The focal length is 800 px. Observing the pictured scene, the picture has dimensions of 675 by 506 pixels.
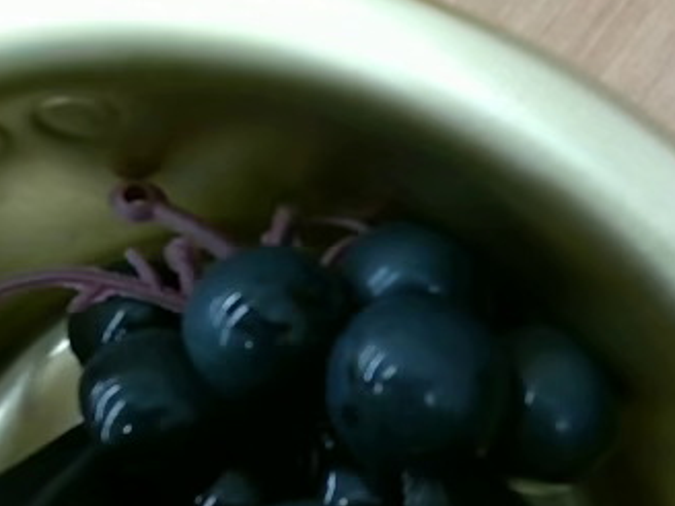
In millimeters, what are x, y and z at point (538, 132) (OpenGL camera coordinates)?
(17, 10, -66)

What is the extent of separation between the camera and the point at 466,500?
0.084 m

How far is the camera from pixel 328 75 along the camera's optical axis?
72 mm

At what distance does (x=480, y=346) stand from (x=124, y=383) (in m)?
0.042

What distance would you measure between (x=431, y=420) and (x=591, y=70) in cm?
8.5

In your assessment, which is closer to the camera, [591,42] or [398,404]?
[398,404]

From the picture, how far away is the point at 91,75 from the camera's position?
8.2 cm

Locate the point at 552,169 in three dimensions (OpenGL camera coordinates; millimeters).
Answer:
(18, 7, -67)

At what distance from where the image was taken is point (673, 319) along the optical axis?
6.6cm

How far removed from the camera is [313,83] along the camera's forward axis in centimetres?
7.4

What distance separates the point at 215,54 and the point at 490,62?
0.085 feet

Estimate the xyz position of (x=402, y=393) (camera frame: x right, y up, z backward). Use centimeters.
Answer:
(0.7, -1.5, -8.5)

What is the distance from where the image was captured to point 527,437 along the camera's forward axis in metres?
0.090

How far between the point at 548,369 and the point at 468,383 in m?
0.012

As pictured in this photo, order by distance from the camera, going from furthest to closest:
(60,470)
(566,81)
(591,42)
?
(591,42), (60,470), (566,81)

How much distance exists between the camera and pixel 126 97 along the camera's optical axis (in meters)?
0.086

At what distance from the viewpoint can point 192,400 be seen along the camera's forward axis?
0.097 meters

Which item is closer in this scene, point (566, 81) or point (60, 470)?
point (566, 81)

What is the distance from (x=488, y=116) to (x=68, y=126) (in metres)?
0.050

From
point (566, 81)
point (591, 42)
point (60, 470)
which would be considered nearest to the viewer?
point (566, 81)

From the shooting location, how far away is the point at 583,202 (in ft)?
0.218

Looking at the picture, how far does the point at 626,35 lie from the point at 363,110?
89 mm
